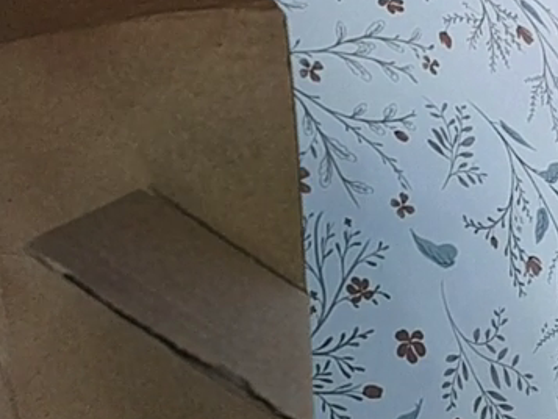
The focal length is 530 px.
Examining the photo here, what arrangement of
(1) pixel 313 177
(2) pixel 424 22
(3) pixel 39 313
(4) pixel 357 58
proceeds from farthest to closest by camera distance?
(2) pixel 424 22 > (4) pixel 357 58 > (1) pixel 313 177 > (3) pixel 39 313

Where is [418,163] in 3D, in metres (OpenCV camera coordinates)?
(0.072, -0.025, 0.270)

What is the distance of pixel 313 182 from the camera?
0.249 metres

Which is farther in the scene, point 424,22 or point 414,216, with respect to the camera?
point 424,22

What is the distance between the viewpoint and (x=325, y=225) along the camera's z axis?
244mm

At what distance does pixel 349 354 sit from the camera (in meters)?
0.229

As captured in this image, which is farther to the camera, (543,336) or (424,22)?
(424,22)

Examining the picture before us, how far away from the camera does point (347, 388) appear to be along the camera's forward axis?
0.735 feet

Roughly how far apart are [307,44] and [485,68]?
4.59 inches

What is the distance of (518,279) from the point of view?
0.267 meters

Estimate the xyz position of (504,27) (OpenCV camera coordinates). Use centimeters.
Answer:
(14.9, -12.6, 32.5)

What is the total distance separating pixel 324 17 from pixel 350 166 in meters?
0.089

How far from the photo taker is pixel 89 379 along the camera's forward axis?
15.6 cm

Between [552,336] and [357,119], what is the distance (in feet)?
0.526

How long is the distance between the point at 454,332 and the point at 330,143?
111mm

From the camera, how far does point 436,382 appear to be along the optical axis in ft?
0.775

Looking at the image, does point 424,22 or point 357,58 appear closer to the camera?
point 357,58

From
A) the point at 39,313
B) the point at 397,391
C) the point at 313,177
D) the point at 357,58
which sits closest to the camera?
the point at 39,313

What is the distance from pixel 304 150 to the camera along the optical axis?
0.831 feet

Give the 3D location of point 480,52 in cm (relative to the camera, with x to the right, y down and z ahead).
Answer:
(12.5, -10.1, 31.0)

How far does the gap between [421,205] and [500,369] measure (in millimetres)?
94

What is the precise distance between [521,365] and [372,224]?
4.36 inches

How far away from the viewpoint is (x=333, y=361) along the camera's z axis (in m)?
0.226
